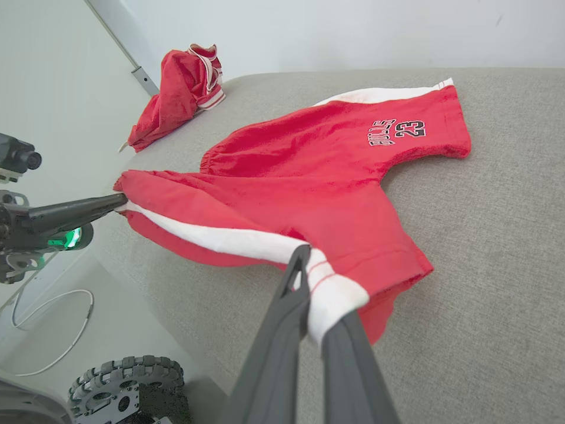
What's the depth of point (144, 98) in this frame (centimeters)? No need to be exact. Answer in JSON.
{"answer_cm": 115}
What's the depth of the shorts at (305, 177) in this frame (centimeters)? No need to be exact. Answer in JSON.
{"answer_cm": 29}
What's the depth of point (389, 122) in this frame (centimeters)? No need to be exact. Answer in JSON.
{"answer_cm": 31}
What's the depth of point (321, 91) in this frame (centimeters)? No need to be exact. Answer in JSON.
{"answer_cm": 45}
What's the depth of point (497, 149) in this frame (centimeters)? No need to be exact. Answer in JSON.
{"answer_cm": 24}
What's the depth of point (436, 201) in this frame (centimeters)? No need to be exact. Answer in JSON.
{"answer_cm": 24}
